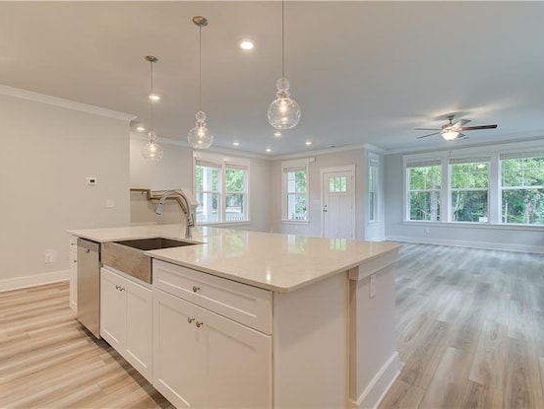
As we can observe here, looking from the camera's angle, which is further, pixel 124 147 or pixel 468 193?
pixel 468 193

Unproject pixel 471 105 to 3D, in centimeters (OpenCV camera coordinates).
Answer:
(303, -149, 437)

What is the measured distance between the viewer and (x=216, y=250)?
1.77m

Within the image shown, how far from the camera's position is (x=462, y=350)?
2306mm

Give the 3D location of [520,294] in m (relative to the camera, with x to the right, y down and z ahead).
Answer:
(3.12, 1.12, 3.63)

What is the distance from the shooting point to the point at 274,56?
2.79m

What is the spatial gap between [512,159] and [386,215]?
3.09 meters

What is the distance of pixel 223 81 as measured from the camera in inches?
132

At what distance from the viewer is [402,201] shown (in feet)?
26.6

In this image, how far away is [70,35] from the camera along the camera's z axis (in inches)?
95.3

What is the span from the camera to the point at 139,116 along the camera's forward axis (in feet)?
15.4

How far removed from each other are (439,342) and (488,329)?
626 millimetres

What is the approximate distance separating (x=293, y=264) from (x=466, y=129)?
15.8ft

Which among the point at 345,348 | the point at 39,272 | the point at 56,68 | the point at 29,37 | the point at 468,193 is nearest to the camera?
the point at 345,348

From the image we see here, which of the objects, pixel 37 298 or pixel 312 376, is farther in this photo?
pixel 37 298

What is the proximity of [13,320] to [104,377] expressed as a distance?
1.61 metres

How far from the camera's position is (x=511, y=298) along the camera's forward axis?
11.4 ft

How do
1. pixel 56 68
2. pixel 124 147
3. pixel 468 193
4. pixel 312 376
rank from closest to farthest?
pixel 312 376 < pixel 56 68 < pixel 124 147 < pixel 468 193

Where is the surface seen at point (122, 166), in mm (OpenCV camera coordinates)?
(-2481, -635, 4638)

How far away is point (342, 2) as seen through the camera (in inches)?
82.2

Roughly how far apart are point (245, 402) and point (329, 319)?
51cm

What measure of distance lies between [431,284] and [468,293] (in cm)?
45

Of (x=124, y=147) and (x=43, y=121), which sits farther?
(x=124, y=147)
